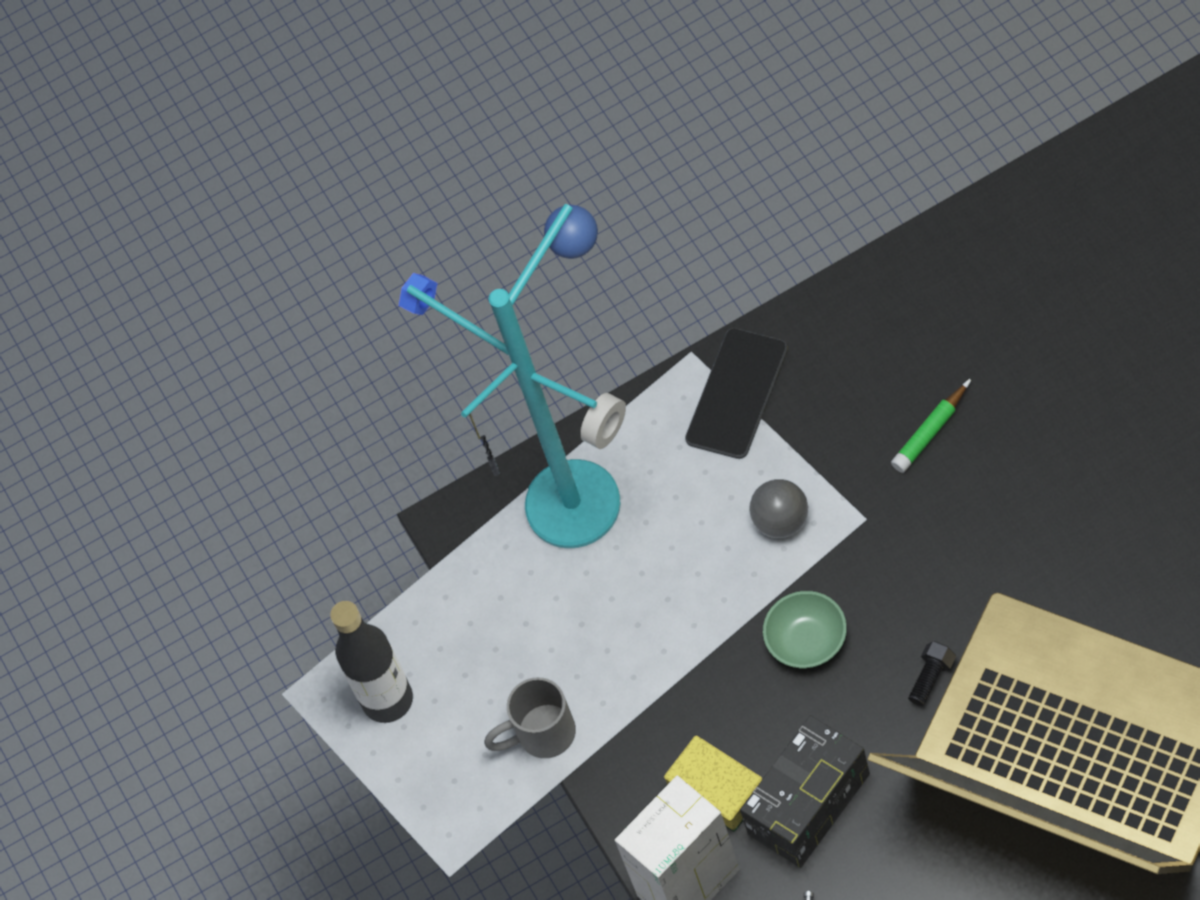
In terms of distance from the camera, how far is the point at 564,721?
4267mm

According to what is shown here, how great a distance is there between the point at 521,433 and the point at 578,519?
818 millimetres

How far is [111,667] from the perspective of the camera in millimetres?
5169

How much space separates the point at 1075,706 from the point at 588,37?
1.623 metres

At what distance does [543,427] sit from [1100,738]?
2.264ft

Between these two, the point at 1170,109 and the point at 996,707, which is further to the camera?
the point at 1170,109

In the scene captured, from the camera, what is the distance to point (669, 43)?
17.975 ft

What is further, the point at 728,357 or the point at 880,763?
the point at 728,357

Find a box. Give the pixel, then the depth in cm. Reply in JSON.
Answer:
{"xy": [805, 791], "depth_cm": 417.0}

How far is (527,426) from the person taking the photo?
5.237m

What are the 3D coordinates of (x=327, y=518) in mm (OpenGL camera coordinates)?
(-364, -92, -5220)

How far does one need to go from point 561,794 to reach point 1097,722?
0.977 metres

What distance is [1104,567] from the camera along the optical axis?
4317 millimetres

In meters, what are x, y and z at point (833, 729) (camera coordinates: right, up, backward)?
(0.251, -0.300, -4.197)

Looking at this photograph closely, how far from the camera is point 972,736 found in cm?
423.7

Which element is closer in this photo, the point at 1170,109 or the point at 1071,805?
the point at 1071,805

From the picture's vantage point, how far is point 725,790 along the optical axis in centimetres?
422.4

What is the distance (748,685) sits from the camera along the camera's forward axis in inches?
170.00

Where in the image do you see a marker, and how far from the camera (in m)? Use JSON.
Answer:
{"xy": [928, 430], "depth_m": 4.406}
